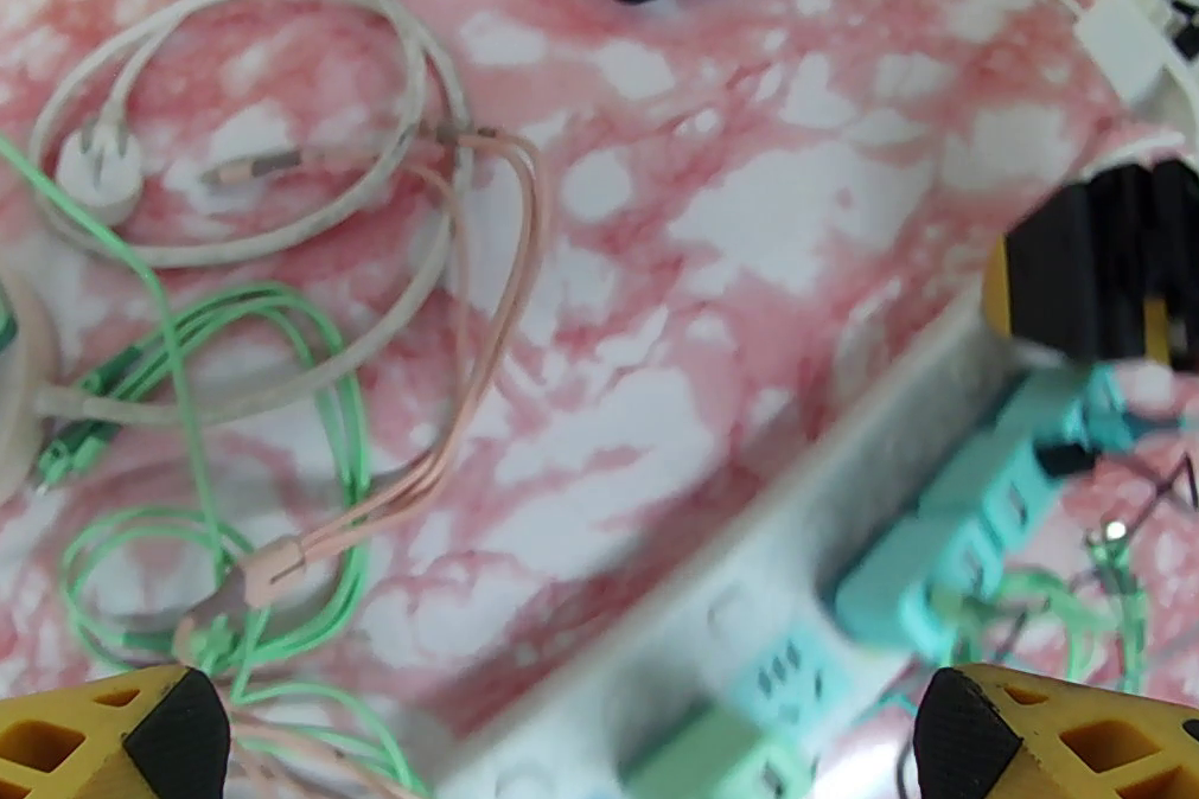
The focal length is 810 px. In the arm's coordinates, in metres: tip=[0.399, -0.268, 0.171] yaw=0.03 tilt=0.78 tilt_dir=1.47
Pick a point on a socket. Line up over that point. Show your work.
Socket: pixel (686, 653)
Spot straight below the gripper: (462, 621)
Error right in the picture ≈ 0.065 m
Error up in the picture ≈ -0.010 m
Picture right, in the arm's axes = (cos(yaw), sin(yaw)) = (cos(0.03), sin(0.03)) = (1.000, 0.030)
Picture up, in the arm's axes = (-sin(yaw), cos(yaw)) = (-0.030, 1.000)
Move = error right * picture right + error up * picture up = 0.065 * (1.000, 0.030) + (-0.010) * (-0.030, 1.000) = (0.065, -0.008) m
Target = tip + move = (0.399, -0.268) + (0.065, -0.008) = (0.464, -0.276) m
Length of the move = sqrt(0.065^2 + (-0.008)^2) = 0.065 m
Lined up to begin with (within 0.02 m)? 0.065 >= 0.02, so no
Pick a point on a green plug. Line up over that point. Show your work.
Green plug: pixel (722, 767)
Spot straight below the gripper: (462, 621)
Error right in the picture ≈ 0.066 m
Error up in the picture ≈ -0.041 m
Picture right, in the arm's axes = (cos(yaw), sin(yaw)) = (cos(0.03), sin(0.03)) = (1.000, 0.030)
Picture up, in the arm's axes = (-sin(yaw), cos(yaw)) = (-0.030, 1.000)
Move = error right * picture right + error up * picture up = 0.066 * (1.000, 0.030) + (-0.041) * (-0.030, 1.000) = (0.067, -0.039) m
Target = tip + move = (0.399, -0.268) + (0.067, -0.039) = (0.466, -0.307) m
Length of the move = sqrt(0.067^2 + (-0.039)^2) = 0.078 m
Lined up to begin with (within 0.02 m)? 0.078 >= 0.02, so no
